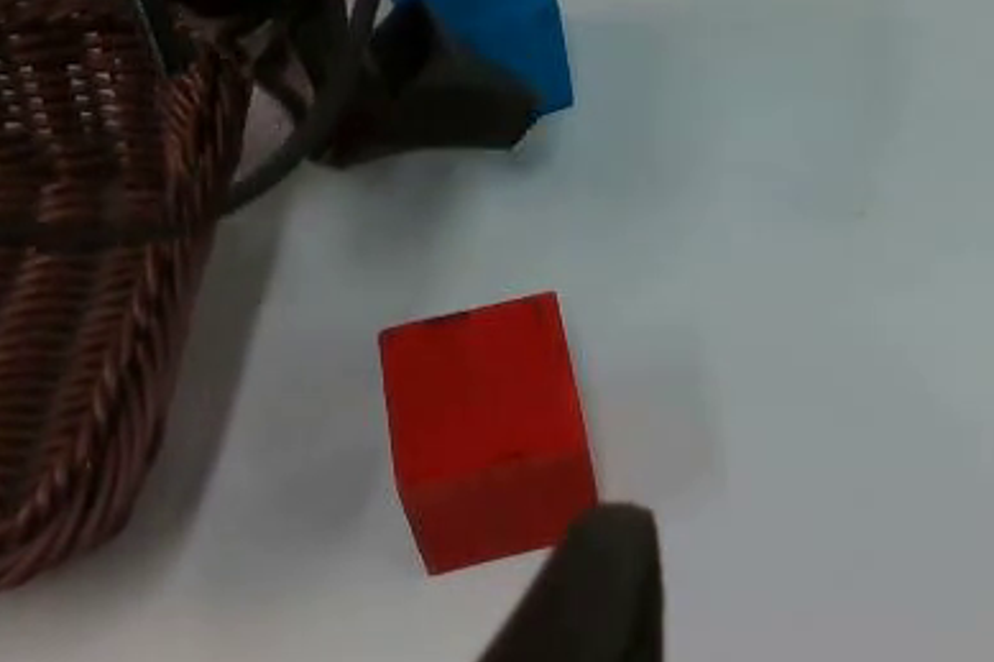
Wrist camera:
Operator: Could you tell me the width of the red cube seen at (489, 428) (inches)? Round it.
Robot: Close to 2 inches.
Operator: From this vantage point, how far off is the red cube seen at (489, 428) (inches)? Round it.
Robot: Somewhere near 15 inches.
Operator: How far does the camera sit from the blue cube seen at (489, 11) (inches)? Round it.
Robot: Depth: 19 inches.
